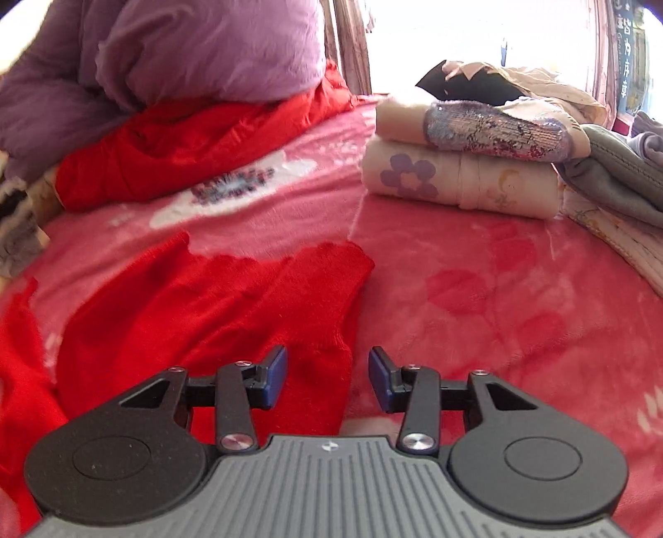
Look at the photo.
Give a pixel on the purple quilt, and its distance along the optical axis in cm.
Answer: (186, 49), 31 cm
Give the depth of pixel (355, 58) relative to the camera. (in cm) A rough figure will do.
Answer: ~152 cm
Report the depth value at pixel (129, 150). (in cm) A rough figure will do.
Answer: ~39 cm
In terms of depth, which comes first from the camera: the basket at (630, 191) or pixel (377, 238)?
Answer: No basket visible
